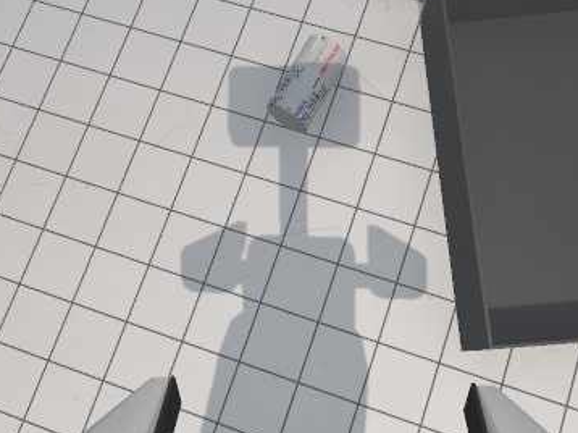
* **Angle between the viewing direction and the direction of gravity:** 16°
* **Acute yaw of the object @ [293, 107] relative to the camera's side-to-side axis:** 60°
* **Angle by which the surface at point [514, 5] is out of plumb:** 0°
